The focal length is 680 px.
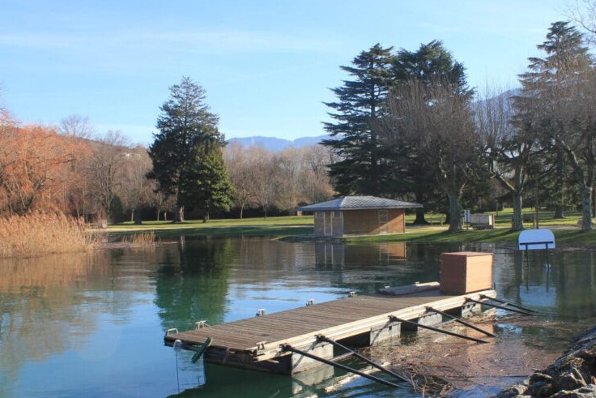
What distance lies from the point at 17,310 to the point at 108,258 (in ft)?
60.1

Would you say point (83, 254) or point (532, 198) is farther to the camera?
point (532, 198)

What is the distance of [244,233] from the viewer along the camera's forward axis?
61701mm

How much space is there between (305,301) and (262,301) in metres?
1.46

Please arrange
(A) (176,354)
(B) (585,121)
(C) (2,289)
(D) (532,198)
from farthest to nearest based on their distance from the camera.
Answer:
(D) (532,198), (B) (585,121), (C) (2,289), (A) (176,354)

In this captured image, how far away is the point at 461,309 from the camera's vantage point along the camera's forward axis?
17058mm

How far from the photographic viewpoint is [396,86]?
56657 mm

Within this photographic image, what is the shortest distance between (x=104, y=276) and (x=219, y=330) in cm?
1716

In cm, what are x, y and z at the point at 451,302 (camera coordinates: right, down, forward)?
(379, 256, 1645)

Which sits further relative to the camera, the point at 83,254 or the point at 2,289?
the point at 83,254

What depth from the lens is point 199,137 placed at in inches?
3106

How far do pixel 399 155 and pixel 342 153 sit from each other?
924cm

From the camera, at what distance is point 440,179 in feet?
156

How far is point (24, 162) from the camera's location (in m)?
45.3

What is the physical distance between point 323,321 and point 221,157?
66524 millimetres

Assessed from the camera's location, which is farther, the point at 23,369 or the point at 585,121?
the point at 585,121

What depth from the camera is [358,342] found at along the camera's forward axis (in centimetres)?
1414

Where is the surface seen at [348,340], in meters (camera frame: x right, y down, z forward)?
(1.07, 2.97, 14.16)

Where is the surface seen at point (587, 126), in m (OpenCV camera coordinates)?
(16.14, -4.03, 36.99)

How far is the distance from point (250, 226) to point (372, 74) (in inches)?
766

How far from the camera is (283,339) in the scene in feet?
39.0

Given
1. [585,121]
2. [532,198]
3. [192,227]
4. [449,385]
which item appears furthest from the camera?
[192,227]

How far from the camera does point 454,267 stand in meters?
17.6
